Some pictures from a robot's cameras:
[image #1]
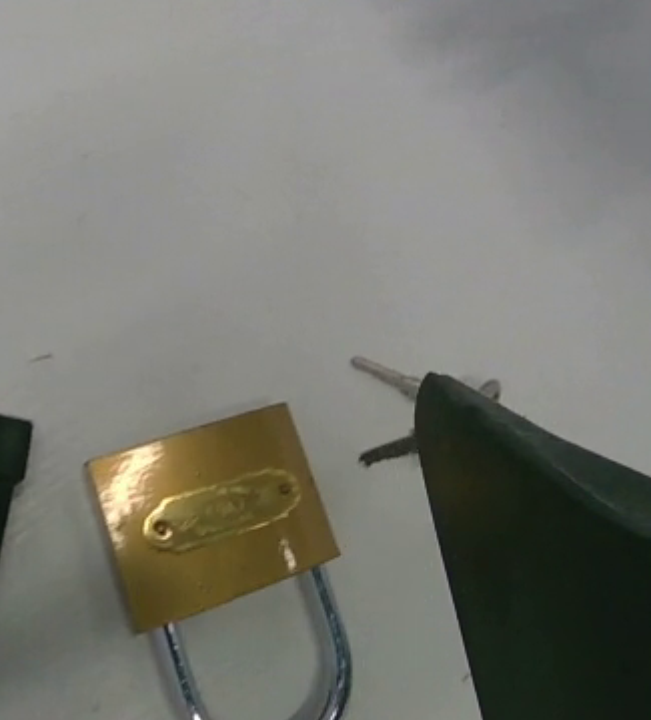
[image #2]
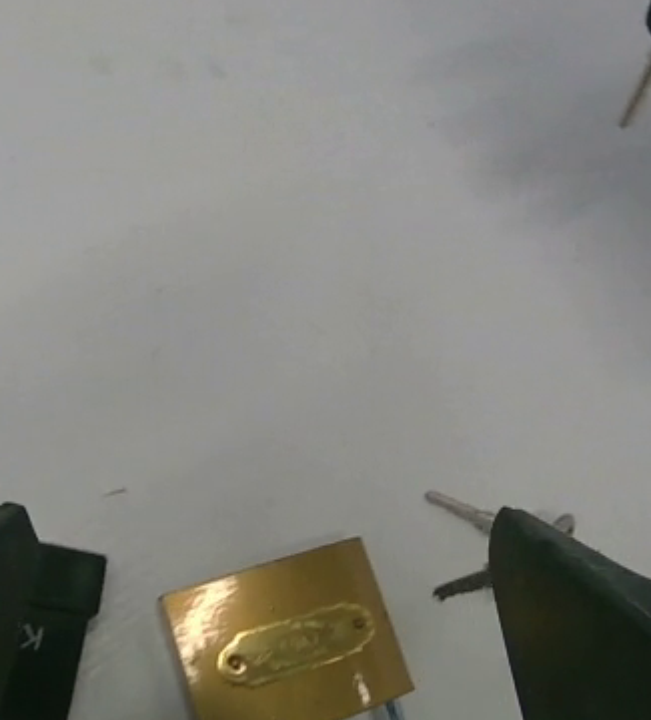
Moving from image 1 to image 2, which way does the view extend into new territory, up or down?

up

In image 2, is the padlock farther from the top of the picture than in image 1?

yes

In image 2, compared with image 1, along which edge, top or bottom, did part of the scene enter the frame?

top

